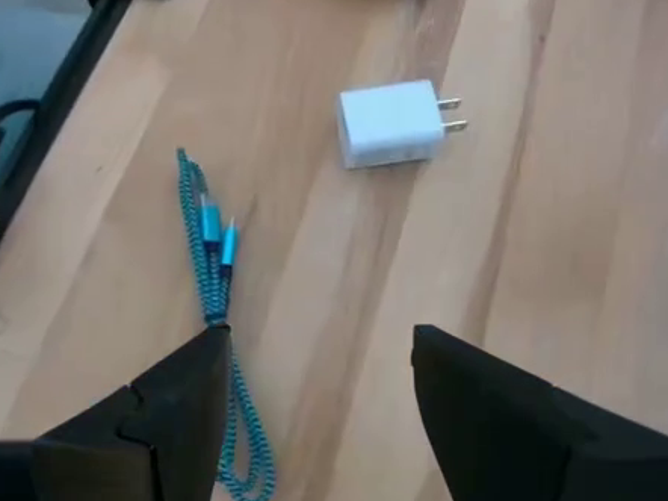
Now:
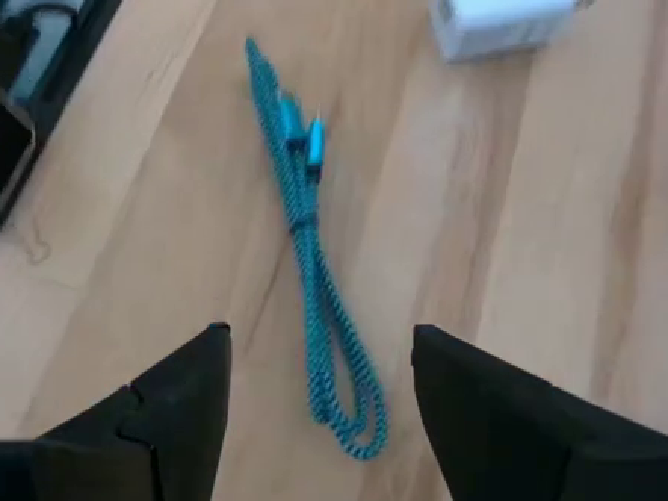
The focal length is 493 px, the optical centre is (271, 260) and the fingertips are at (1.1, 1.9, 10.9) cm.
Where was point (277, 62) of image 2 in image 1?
[205, 166]
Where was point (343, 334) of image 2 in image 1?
[243, 409]
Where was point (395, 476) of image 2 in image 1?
out of view
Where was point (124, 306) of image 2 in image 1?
[68, 375]
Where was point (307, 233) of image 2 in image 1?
[218, 323]
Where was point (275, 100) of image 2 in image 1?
[199, 204]
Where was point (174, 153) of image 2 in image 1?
[116, 241]
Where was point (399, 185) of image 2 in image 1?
[298, 281]
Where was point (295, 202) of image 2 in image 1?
[208, 296]
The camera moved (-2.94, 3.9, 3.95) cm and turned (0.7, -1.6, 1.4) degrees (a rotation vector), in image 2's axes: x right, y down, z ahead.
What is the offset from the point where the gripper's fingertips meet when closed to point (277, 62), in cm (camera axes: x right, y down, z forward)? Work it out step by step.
Same point in image 1: (205, 166)
Lens distortion: small
Corrected for the turn = (205, 166) rotated by (-0.7, 1.6, -1.4) degrees = (217, 174)
Disparity in y = 174 - 62 = 112 px
Pixels from centre = 174 - 260 = -86 px
Depth = (focal length × move down - pixels from centre × move ahead) / disparity = (493 × 3.9 - (-86) × 3.95) / 112 = (1922.7 - (-339.7)) / 112 = 2262.4 / 112 = 20.2 cm
Right of the camera = (x - centre x) × depth / focal length = (277 - 271) × 20.2 / 493 = 0.2 cm
Down from the camera = (y - centre y) × depth / focal length = (62 - 260) × 20.2 / 493 = -8.1 cm
From the fingertips = (right, down, depth) - fingertips = (0.2, -8.1, 20.2) - (1.1, 1.9, 10.9) = (-0.9, -10.0, 9.3) cm
If I closed now, would that point be between the fingertips? no
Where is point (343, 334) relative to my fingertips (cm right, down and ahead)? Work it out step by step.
Same point in image 1: (243, 409)
Lens distortion: small
Corrected for the turn = (243, 409) rotated by (-0.7, 1.6, -1.4) degrees = (260, 416)
Disparity in x = 260 - 343 = -83 px
Pixels from centre = 260 - 271 = -11 px
Depth = (focal length × move right - pixels from centre × move ahead) / disparity = (493 × (-2.94) - (-11) × 3.95) / (-83) = (-1449.42 - (-43.45)) / (-83) = -1405.97 / (-83) = 16.9 cm
Right of the camera = (x - centre x) × depth / focal length = (343 - 271) × 16.9 / 493 = 2.5 cm
Down from the camera = (y - centre y) × depth / focal length = (334 - 260) × 16.9 / 493 = 2.5 cm
From the fingertips = (right, down, depth) - fingertips = (2.5, 2.5, 16.9) - (1.1, 1.9, 10.9) = (1.4, 0.6, 6.0) cm
If I closed now, would that point be between the fingertips? no
